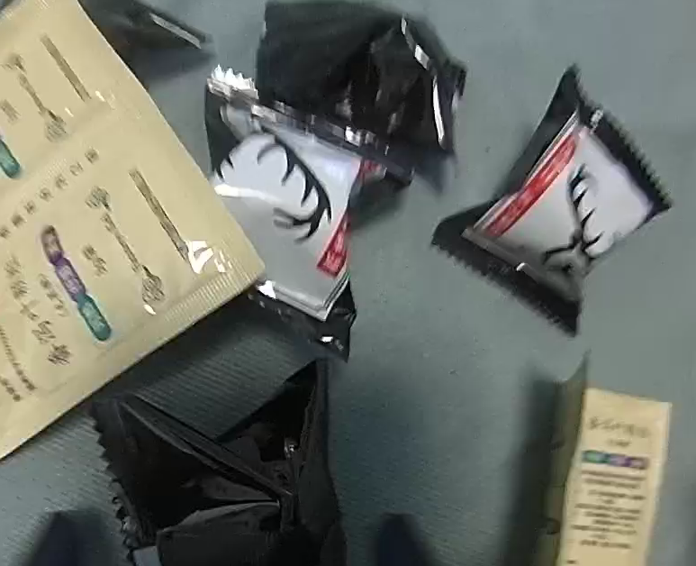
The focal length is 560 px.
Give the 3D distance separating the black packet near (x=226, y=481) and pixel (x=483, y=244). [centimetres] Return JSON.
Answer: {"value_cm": 9.8}
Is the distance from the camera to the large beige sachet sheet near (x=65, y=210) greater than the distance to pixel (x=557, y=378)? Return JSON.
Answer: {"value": false}
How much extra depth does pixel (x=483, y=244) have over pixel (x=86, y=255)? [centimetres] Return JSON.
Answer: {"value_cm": 5.4}
